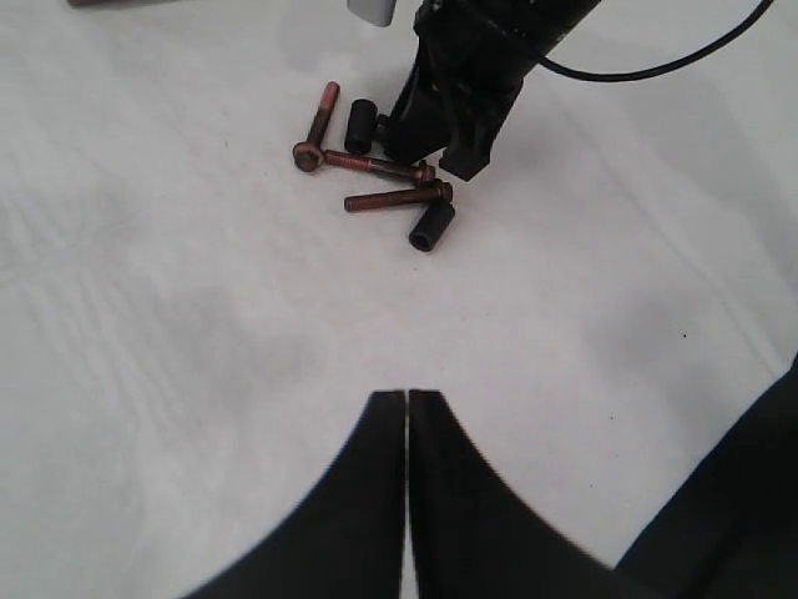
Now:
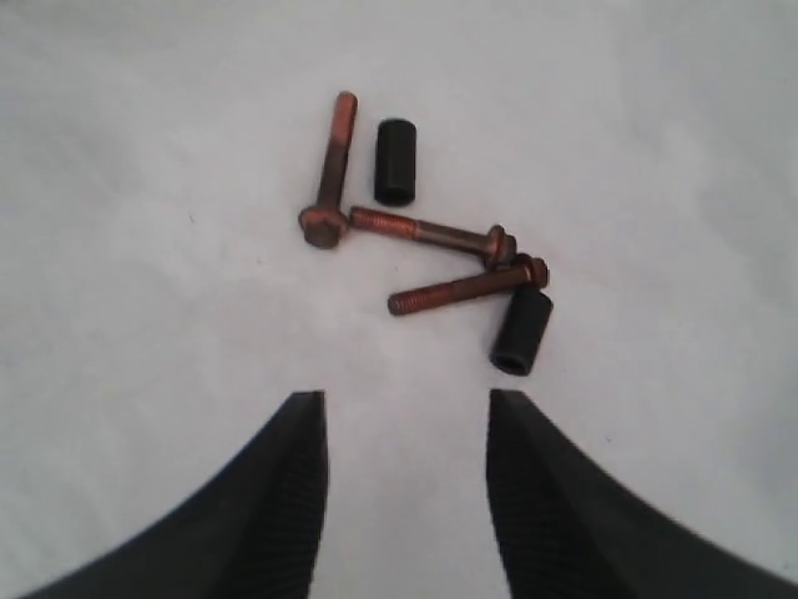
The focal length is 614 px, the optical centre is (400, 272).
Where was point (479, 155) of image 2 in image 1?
hidden
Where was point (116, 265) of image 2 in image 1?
[180, 164]
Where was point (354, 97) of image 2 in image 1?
[338, 85]
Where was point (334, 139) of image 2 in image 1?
[321, 108]
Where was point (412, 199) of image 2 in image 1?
[369, 149]
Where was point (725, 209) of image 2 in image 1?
[601, 180]
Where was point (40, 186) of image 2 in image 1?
[140, 117]
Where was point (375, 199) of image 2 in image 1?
[345, 148]
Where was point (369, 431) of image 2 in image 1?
[326, 277]
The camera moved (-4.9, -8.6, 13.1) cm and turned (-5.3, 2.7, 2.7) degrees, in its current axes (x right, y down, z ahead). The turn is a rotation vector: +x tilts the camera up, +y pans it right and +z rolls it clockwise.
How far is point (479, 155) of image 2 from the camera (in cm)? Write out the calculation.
Match in image 1: hidden, so can't triangulate
Depth by eye ≈ 28.7 cm
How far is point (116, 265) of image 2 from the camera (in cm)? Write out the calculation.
Match in image 1: (180, 164)
Lens distortion: small
With the camera's turn undone = (180, 164) rotated by (5.3, -2.7, -2.7) degrees = (135, 113)
Shift in y = 113 - 265 = -152 px
Pixels from centre = 113 - 272 = -159 px
Depth = (focal length · move down - pixels from centre · move ahead) / shift = (614 · (-8.6) - (-159) · 13.1) / (-152) = (-5280.4 - (-2082.9)) / (-152) = -3197.5 / (-152) = 21.0 cm
